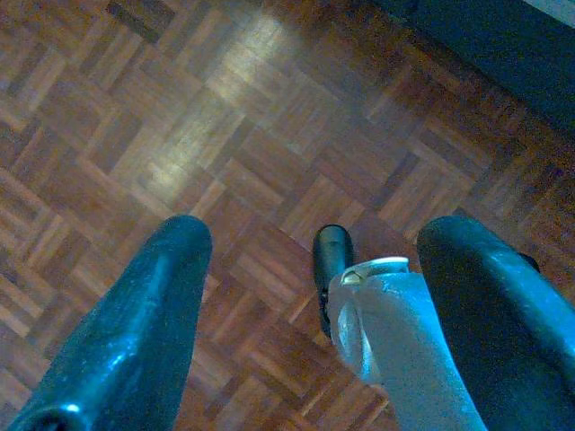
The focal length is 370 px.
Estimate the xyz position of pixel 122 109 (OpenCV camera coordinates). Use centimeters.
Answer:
(-31.0, -20.2, 67.8)

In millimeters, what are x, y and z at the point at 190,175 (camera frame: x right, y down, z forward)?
(-180, -76, 670)

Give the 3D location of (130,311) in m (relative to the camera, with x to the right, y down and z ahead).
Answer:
(-0.026, 0.016, 0.060)

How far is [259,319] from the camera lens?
67.3cm

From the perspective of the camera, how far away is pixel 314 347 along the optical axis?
0.665 metres

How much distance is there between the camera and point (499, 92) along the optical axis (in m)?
0.615

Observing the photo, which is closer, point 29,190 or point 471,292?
point 471,292

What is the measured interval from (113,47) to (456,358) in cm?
77.8

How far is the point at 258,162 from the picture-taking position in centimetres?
65.9

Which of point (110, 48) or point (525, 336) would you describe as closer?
point (525, 336)

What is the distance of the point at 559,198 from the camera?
2.014 ft

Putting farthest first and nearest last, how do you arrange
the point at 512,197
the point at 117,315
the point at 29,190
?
the point at 29,190 > the point at 512,197 > the point at 117,315

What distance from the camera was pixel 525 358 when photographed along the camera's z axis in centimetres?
6.1

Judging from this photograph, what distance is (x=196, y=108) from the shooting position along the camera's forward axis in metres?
0.664

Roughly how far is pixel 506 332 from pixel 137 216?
2.282 ft

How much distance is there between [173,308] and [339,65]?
0.644 m

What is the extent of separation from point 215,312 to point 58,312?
1.021ft

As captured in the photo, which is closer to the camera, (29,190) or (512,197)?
(512,197)

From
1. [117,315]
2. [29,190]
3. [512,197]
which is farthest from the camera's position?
[29,190]

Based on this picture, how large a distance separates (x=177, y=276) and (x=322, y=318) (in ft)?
1.843

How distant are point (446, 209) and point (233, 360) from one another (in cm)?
47.6

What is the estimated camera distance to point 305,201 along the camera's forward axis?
654 millimetres

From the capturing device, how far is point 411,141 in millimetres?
633
